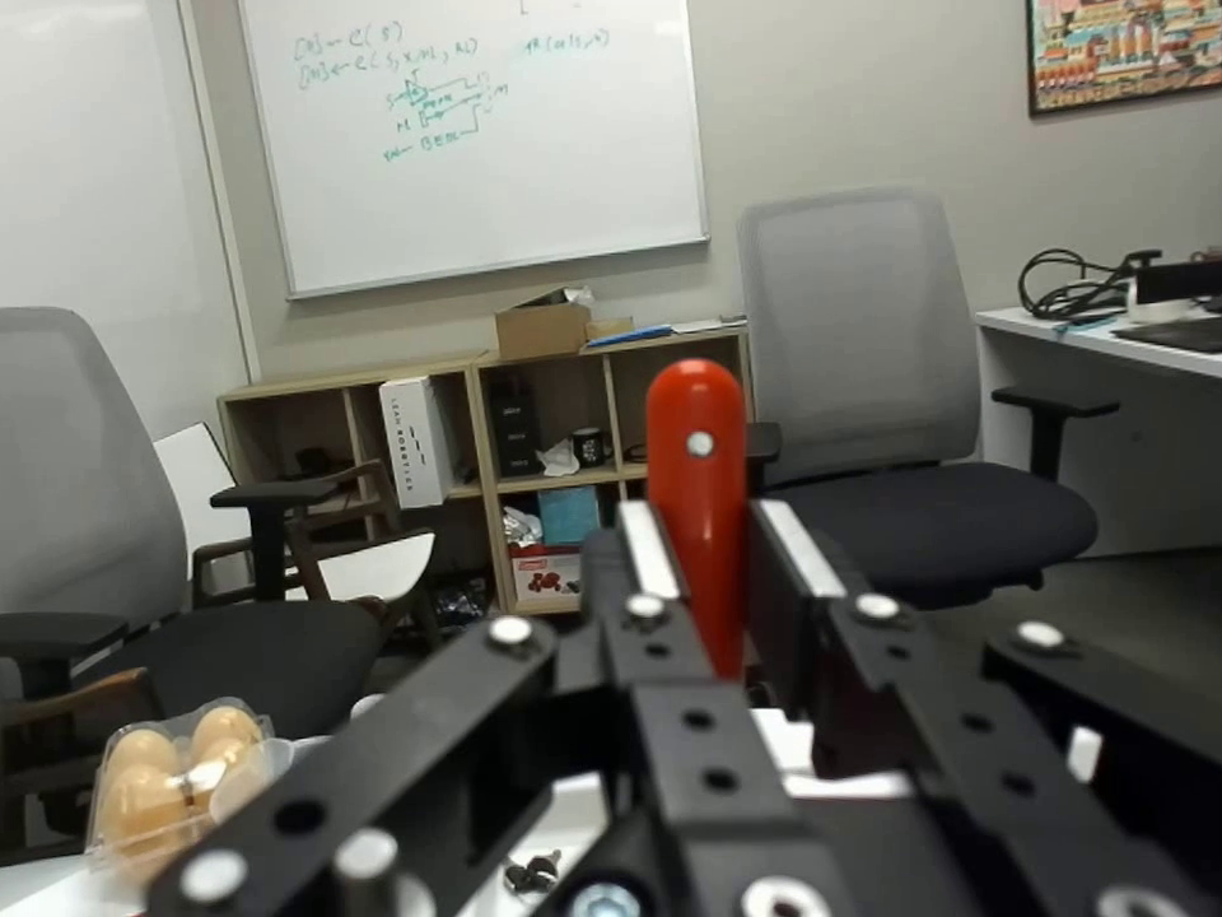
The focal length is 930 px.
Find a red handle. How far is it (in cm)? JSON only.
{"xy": [695, 396], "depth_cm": 15.8}
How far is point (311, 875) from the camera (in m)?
0.082
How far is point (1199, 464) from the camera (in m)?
2.978
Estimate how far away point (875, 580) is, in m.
1.769
